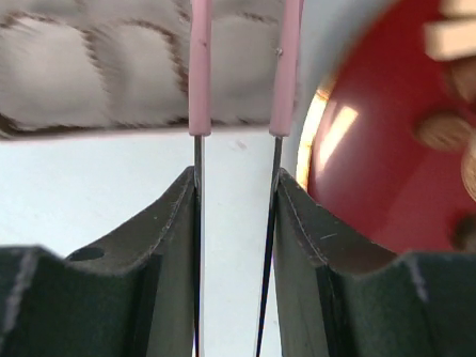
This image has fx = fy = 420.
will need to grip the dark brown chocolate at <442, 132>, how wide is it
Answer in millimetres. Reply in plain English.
The width across the dark brown chocolate at <442, 132> works out to 34 mm.

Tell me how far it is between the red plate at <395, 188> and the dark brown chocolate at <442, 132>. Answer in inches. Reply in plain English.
Measured point to point, the red plate at <395, 188> and the dark brown chocolate at <442, 132> are 1.9 in apart.

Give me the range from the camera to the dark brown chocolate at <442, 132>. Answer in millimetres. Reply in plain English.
The z-distance from the camera to the dark brown chocolate at <442, 132> is 274 mm.

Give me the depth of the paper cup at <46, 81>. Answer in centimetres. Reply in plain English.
The camera sees the paper cup at <46, 81> at a depth of 26.5 cm.

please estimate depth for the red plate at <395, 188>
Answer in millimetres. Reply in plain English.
From the lens, the red plate at <395, 188> is about 286 mm away.

